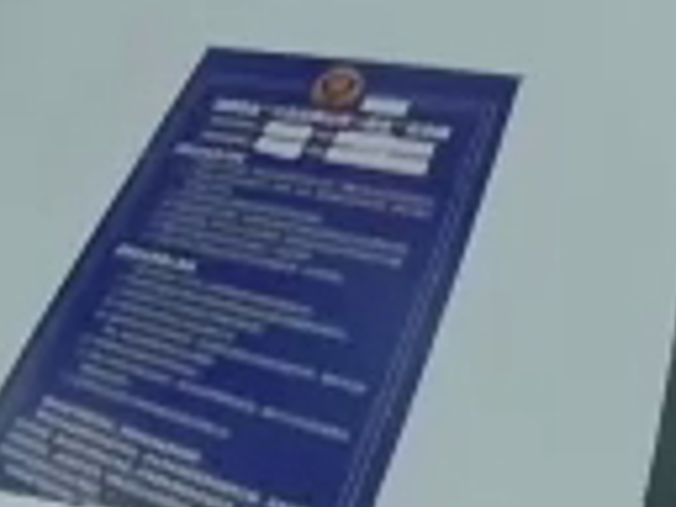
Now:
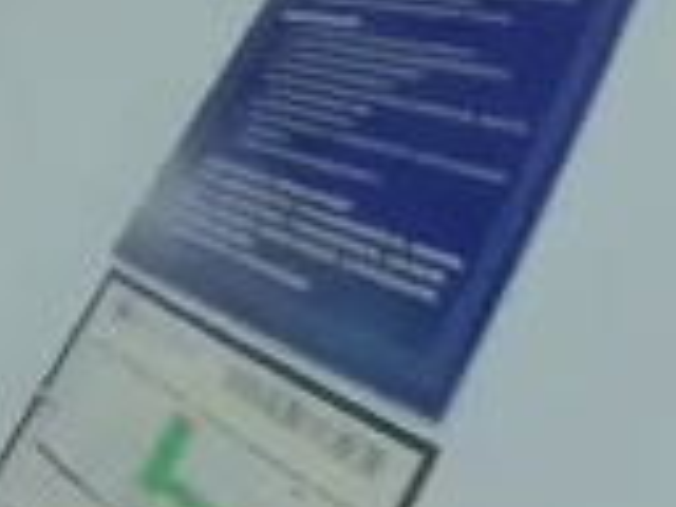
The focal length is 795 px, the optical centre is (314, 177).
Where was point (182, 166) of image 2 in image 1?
[16, 400]
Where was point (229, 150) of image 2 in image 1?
[68, 390]
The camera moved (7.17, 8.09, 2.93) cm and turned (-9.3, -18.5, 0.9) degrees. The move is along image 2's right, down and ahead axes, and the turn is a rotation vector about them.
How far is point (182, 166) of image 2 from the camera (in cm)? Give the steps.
In image 1: (16, 400)
Lens distortion: too large to triangulate
Depth by eye ≈ 59.8 cm
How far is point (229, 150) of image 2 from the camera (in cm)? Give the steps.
In image 1: (68, 390)
Lens distortion: too large to triangulate
Depth by eye ≈ 57.8 cm
